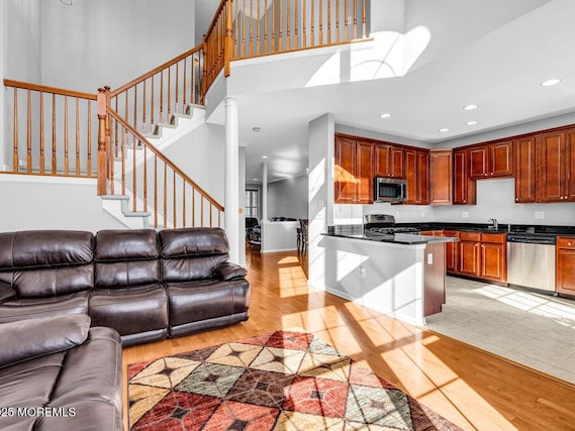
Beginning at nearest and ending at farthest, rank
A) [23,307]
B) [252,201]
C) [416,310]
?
[23,307] < [416,310] < [252,201]

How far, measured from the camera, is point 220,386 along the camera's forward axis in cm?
206

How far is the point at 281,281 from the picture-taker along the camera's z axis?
517cm

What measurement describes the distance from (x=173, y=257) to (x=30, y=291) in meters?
1.19

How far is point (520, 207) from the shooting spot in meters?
4.92

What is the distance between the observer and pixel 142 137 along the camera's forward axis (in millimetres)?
3959

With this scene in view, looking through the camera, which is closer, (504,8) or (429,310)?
(504,8)

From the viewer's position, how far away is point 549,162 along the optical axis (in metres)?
4.34

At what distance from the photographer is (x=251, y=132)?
18.2 feet

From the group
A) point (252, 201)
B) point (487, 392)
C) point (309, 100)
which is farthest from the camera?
point (252, 201)

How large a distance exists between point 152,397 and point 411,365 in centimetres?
183

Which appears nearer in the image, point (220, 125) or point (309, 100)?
point (309, 100)

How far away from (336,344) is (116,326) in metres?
1.86

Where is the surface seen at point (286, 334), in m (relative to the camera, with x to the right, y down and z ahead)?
(-0.01, 1.13, 2.88)

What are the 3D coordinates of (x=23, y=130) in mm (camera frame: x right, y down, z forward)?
(-3769, -1218, 4493)

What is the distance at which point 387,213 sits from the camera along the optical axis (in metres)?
5.59

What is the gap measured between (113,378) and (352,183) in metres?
4.07

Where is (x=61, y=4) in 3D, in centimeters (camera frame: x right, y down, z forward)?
(-390, -366, 540)

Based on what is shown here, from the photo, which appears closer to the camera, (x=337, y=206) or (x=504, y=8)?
(x=504, y=8)

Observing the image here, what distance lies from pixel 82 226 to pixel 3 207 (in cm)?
74

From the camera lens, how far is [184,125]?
499 centimetres

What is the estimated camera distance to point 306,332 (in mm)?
2921

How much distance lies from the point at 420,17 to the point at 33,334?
3820mm
